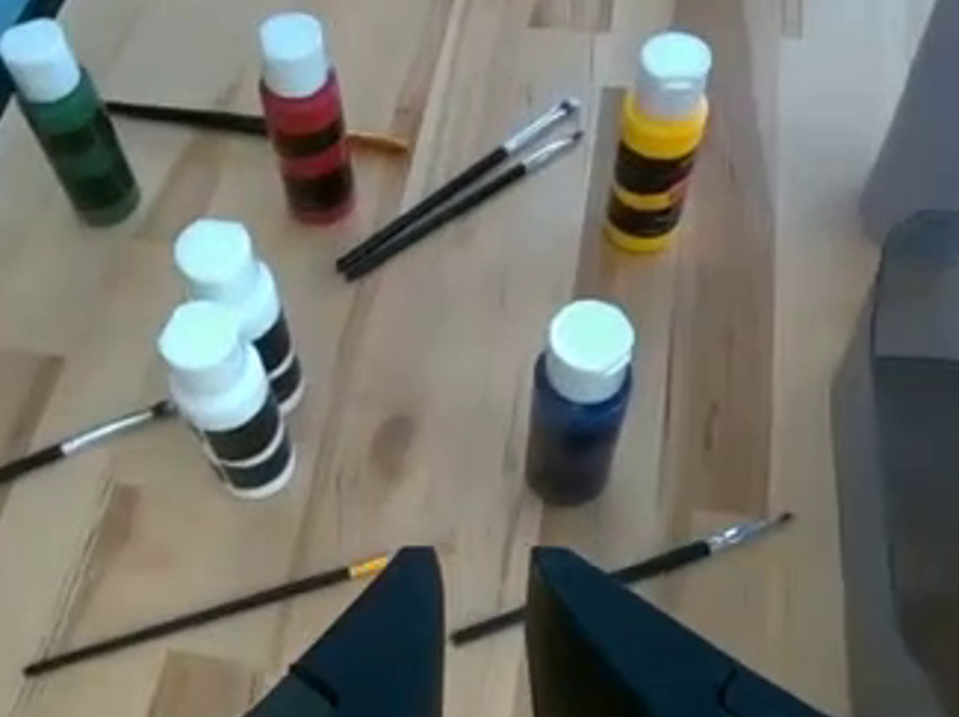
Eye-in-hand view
The planar move that aligns the end effector with the yellow-labelled bottle at <665, 107> is nine centimetres right and four centimetres up.
To grasp the small white-capped bottle at <219, 382>, the jaws have to slide left.
To be level with the small white-capped bottle at <219, 382>, the gripper must still advance twenty centimetres.
